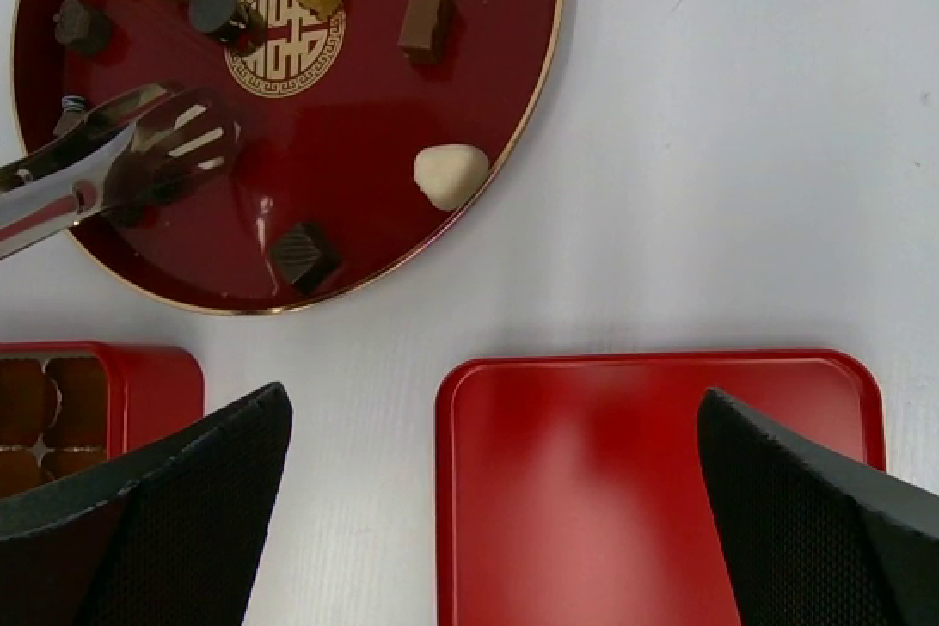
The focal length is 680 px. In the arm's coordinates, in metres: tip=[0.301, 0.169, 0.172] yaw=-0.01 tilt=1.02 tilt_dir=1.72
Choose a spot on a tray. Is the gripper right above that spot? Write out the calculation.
Tray: at (590, 625)
Going straight down, the gripper lands at: (584, 408)
Gap right in the picture ≈ 0.002 m
Gap up in the picture ≈ -0.093 m
Picture right, in the arm's axes = (cos(yaw), sin(yaw)) = (cos(-0.01), sin(-0.01)) = (1.000, -0.010)
Picture up, in the arm's axes = (-sin(yaw), cos(yaw)) = (0.010, 1.000)
Move = gap right * picture right + gap up * picture up = 0.002 * (1.000, -0.010) + (-0.093) * (0.010, 1.000) = (0.001, -0.093) m
Target = tip + move = (0.301, 0.169) + (0.001, -0.093) = (0.302, 0.076) m
Distance to move = sqrt(0.001^2 + (-0.093)^2) = 0.093 m
Lined up (within 0.02 m)? 0.093 >= 0.02, so no
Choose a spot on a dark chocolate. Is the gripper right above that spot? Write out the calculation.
Dark chocolate: at (303, 255)
Going straight down, the gripper lands at: (584, 408)
Gap right in the picture ≈ -0.129 m
Gap up in the picture ≈ 0.071 m
Picture right, in the arm's axes = (cos(yaw), sin(yaw)) = (cos(-0.01), sin(-0.01)) = (1.000, -0.010)
Picture up, in the arm's axes = (-sin(yaw), cos(yaw)) = (0.010, 1.000)
Move = gap right * picture right + gap up * picture up = -0.129 * (1.000, -0.010) + 0.071 * (0.010, 1.000) = (-0.128, 0.072) m
Target = tip + move = (0.301, 0.169) + (-0.128, 0.072) = (0.173, 0.241) m
Distance to move = sqrt((-0.128)^2 + 0.072^2) = 0.147 m
Lined up (within 0.02 m)? 0.147 >= 0.02, so no
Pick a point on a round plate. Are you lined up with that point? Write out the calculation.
Round plate: at (337, 114)
Going straight down, the gripper lands at: (584, 408)
Gap right in the picture ≈ -0.120 m
Gap up in the picture ≈ 0.145 m
Picture right, in the arm's axes = (cos(yaw), sin(yaw)) = (cos(-0.01), sin(-0.01)) = (1.000, -0.010)
Picture up, in the arm's axes = (-sin(yaw), cos(yaw)) = (0.010, 1.000)
Move = gap right * picture right + gap up * picture up = -0.120 * (1.000, -0.010) + 0.145 * (0.010, 1.000) = (-0.119, 0.146) m
Target = tip + move = (0.301, 0.169) + (-0.119, 0.146) = (0.182, 0.315) m
Distance to move = sqrt((-0.119)^2 + 0.146^2) = 0.188 m
Lined up (within 0.02 m)? 0.188 >= 0.02, so no
